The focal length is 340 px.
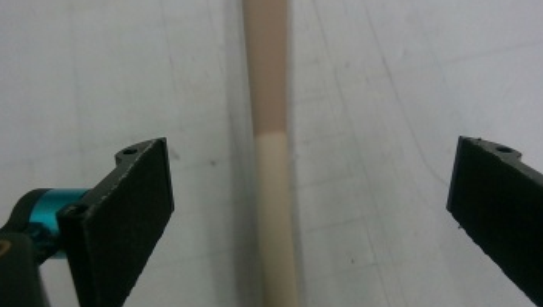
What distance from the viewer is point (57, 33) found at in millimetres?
178

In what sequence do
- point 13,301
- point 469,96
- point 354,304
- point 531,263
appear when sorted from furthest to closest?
point 469,96
point 354,304
point 531,263
point 13,301

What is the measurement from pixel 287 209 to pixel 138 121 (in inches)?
3.32

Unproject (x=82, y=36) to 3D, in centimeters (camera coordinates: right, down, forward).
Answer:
(-10.1, -6.3, 17.7)

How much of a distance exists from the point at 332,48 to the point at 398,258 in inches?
4.15

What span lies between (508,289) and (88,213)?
160 millimetres

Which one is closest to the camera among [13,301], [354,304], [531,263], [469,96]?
[13,301]

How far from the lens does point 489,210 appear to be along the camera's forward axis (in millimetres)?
80

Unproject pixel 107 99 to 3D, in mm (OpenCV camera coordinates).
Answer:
(-82, -27, 167)

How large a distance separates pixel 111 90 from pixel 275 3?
97 mm

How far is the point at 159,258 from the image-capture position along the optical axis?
0.484ft

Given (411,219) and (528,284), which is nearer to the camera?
(528,284)

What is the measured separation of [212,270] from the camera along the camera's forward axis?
0.478ft

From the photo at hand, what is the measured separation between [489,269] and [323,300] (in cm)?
7.2

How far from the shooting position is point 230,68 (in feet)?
0.557

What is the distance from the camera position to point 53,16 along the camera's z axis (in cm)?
18.1

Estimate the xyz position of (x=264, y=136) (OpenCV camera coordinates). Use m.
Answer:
(-0.003, -0.008, 0.159)

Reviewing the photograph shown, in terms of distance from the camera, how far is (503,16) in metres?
0.174

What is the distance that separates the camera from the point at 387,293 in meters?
0.141

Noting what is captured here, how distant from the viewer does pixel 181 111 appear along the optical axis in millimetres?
165

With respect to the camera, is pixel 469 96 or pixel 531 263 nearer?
pixel 531 263

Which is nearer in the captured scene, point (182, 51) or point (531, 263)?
point (531, 263)

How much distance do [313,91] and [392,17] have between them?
61mm
